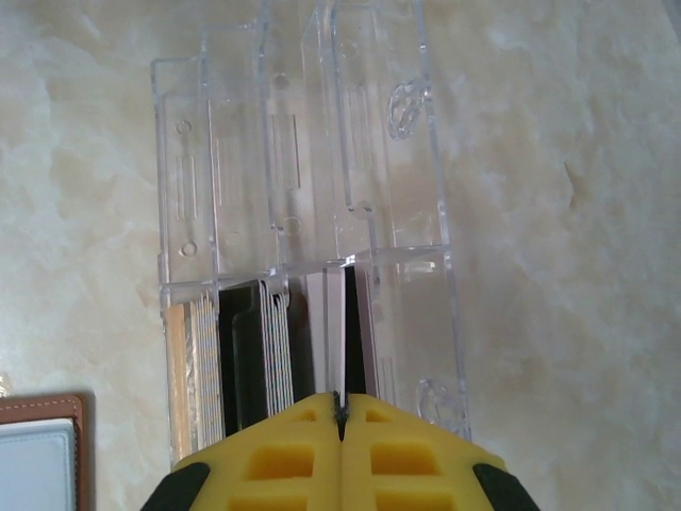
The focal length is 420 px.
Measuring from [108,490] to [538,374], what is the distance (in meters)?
0.219

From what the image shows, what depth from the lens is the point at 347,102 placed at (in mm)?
226

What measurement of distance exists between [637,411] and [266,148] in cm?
24.9

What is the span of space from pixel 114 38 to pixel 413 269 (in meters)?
0.193

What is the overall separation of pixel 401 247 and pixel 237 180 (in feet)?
0.298

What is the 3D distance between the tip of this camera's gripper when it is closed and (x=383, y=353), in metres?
0.121

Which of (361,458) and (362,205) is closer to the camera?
(361,458)

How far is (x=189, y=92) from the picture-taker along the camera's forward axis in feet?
0.699

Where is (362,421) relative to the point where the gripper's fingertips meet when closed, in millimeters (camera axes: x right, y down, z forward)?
(3, -5, -15)

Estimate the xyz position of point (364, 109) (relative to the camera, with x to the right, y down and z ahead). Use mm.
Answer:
(13, -82, 227)

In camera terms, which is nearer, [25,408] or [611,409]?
[25,408]

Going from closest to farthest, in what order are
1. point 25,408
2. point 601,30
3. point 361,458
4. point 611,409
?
point 361,458 < point 25,408 < point 611,409 < point 601,30

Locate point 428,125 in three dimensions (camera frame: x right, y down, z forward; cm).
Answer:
(4.9, -7.5, 23.2)

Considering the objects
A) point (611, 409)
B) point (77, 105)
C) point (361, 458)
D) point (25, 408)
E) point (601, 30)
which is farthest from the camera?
point (601, 30)

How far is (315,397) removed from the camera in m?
0.088

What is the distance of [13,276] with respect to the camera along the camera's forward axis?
0.190 metres

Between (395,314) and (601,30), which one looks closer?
(395,314)

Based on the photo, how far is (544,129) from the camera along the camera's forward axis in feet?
0.798

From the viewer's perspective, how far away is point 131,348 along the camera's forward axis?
0.636 feet

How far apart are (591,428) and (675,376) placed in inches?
2.44

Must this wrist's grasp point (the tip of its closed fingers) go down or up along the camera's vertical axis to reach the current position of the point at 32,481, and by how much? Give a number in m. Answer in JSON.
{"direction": "down", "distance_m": 0.057}

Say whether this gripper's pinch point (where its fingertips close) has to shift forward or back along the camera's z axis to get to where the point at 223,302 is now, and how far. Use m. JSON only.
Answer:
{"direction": "forward", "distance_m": 0.057}

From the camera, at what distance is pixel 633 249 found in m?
0.243

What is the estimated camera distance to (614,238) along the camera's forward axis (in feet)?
0.792

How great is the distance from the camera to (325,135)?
0.728 feet

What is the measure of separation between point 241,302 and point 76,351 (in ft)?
0.337

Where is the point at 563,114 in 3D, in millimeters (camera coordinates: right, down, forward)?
(132, -87, 246)
